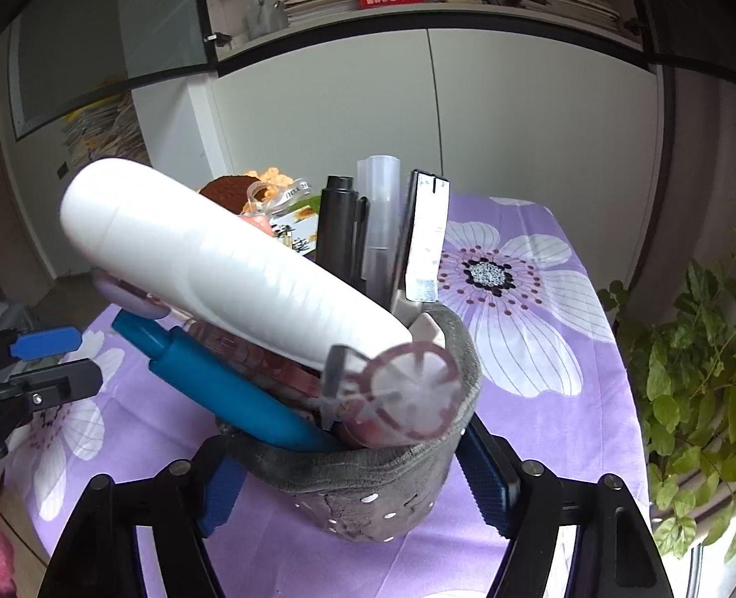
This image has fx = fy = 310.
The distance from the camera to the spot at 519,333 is 207 mm.
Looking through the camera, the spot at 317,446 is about 72 mm away.
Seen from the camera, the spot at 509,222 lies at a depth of 353 mm.
